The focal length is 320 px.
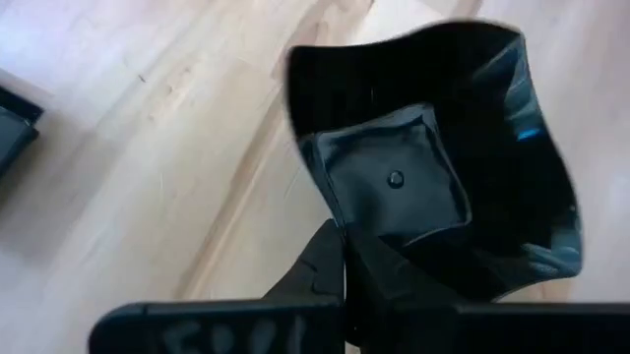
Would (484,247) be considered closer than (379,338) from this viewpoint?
No

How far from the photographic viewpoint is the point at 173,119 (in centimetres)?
12.3

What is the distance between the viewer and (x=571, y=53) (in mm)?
149

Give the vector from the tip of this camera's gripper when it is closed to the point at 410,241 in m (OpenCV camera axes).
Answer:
(0.024, 0.004, 0.008)

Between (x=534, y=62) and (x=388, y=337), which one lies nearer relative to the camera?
(x=388, y=337)

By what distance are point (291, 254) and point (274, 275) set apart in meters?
0.010

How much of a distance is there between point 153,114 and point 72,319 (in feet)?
0.259

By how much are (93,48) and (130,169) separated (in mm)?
50

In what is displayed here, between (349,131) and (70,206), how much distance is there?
106 mm

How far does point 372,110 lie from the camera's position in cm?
12.0

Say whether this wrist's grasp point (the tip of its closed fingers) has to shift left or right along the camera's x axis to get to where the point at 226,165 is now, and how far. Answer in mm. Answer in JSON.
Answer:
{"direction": "left", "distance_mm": 45}

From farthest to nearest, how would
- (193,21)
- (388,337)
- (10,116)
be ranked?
(193,21) → (10,116) → (388,337)

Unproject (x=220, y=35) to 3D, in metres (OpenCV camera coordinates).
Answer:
(-0.040, -0.058, 0.129)

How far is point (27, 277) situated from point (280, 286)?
0.106 meters

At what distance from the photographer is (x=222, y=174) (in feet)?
0.404

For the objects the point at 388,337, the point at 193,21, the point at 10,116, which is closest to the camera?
the point at 388,337

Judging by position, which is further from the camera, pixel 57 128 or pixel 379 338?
pixel 57 128

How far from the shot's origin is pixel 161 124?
0.122 m

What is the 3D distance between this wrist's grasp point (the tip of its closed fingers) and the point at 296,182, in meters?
0.031

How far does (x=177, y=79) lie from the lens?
12.5 centimetres

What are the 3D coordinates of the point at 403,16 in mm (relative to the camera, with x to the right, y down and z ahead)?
(38, -72, 140)

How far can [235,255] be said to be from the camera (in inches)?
4.76

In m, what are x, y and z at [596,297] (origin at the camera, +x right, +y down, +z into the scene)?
(0.121, 0.051, 0.138)

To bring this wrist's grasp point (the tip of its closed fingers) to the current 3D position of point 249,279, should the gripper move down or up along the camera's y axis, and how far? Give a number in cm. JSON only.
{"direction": "down", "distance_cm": 1.9}

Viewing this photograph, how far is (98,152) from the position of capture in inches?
4.66

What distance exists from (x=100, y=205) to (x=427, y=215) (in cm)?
12.1

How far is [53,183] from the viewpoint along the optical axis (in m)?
0.115
